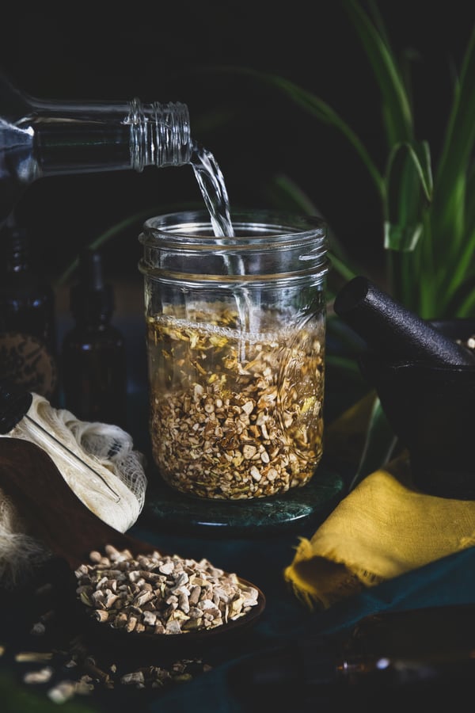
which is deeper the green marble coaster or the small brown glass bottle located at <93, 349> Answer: The small brown glass bottle
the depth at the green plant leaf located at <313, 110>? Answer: Approx. 81.4 cm
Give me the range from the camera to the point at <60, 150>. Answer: Approx. 63.0 cm
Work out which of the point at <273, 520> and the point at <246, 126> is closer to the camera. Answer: The point at <273, 520>
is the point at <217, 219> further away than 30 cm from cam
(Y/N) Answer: Y
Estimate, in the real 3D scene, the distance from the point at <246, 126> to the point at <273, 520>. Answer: Approx. 43.5 cm
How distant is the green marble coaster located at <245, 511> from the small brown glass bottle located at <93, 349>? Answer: Approx. 15.5 cm
